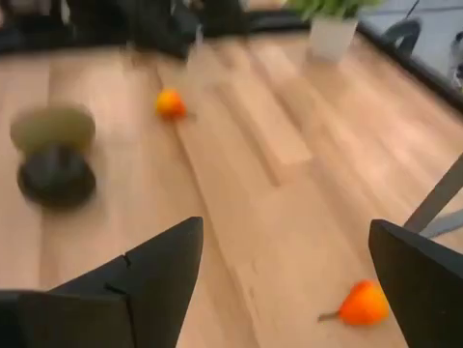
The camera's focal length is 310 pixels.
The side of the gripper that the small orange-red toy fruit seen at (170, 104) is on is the left.
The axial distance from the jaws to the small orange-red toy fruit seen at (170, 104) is 274 mm.
